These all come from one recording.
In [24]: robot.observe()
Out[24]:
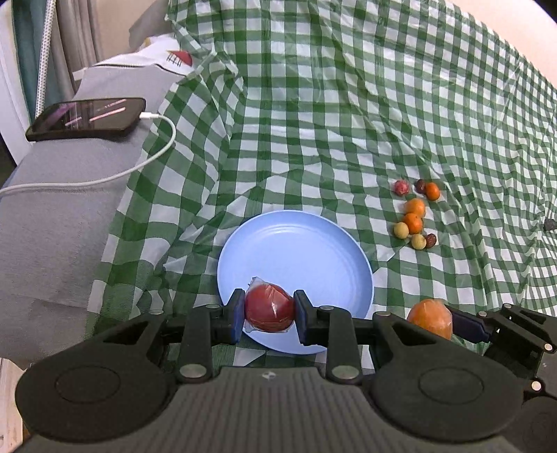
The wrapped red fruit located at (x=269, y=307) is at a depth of 5.1 inches.
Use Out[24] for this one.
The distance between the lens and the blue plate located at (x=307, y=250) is 14.0 inches.
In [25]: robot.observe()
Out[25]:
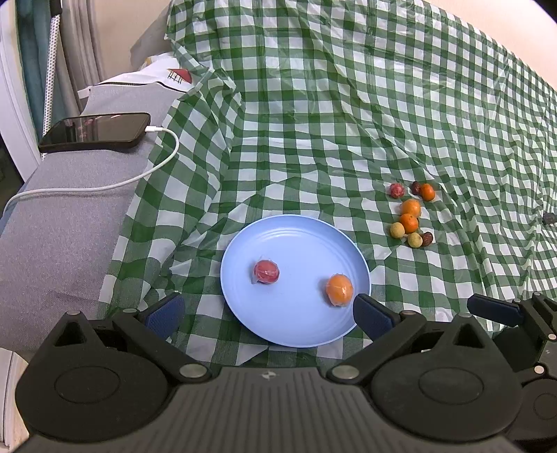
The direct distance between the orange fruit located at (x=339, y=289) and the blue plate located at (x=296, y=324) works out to 2.7 inches.
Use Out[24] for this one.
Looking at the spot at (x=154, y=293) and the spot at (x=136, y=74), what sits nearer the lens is the spot at (x=154, y=293).
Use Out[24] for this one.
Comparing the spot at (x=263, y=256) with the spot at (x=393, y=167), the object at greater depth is the spot at (x=393, y=167).
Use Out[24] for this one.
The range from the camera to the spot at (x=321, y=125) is 21.3 inches.
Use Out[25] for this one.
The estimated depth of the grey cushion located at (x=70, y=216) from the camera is 7.7 inches.
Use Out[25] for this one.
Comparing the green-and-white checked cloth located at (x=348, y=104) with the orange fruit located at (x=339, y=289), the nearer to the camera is the orange fruit.
